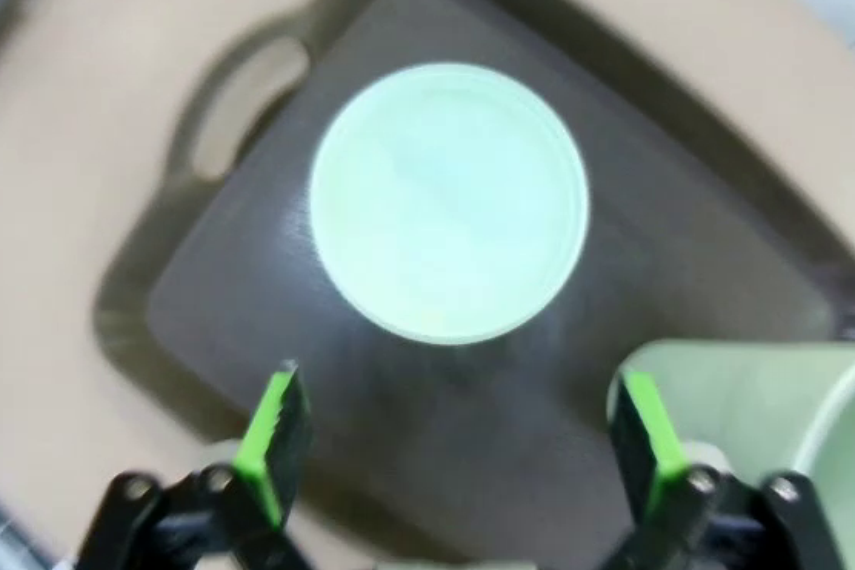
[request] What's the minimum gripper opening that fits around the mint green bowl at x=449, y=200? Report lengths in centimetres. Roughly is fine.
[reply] 11 centimetres
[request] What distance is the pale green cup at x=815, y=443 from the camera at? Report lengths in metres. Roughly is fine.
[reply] 0.12 metres
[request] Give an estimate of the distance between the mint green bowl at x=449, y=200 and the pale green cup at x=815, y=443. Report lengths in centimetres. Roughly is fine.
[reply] 18 centimetres
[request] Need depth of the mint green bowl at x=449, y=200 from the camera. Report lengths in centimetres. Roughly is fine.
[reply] 25 centimetres
